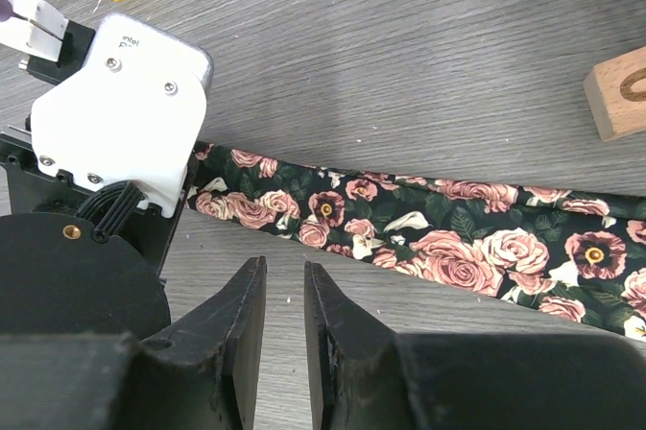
Looking down the gripper's axis, the fingertips are behind the wooden cube at x=639, y=84 by 0.062 m.
The TCP must translate sideways to align with the wooden cube at x=639, y=84, by 0.138 m right.
